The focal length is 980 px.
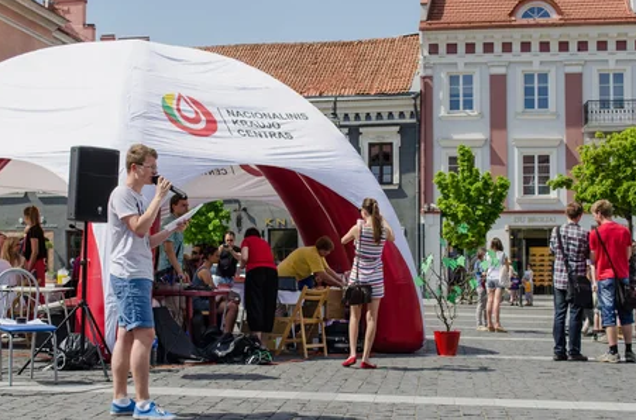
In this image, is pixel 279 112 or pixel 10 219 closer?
pixel 279 112

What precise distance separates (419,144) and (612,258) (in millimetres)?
28914

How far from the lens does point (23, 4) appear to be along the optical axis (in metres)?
45.0

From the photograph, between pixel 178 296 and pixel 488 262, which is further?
pixel 488 262

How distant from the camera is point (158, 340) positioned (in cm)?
1130

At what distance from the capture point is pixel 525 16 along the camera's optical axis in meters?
41.3

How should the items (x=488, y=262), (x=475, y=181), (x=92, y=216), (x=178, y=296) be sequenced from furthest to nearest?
(x=475, y=181) > (x=488, y=262) > (x=178, y=296) > (x=92, y=216)

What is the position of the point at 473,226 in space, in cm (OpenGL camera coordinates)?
(581, -61, -3683)

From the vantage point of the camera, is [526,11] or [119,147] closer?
[119,147]

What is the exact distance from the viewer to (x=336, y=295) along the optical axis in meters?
12.5

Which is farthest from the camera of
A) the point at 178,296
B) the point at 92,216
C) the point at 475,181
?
the point at 475,181

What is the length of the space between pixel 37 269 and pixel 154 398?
5980 mm

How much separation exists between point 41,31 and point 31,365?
4031cm

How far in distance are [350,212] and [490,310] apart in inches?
218

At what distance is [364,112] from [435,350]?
2890 cm

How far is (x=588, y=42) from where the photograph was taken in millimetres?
39868

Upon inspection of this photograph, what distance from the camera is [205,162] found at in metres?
12.1

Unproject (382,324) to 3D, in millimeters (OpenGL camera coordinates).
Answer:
(870, -1542, -13145)

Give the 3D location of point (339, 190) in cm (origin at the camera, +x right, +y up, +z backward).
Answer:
(29, 26, -1340)

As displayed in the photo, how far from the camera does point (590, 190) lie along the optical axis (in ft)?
111

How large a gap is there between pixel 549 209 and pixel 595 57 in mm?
6470

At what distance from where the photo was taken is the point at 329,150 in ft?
45.2

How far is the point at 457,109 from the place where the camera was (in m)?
40.5
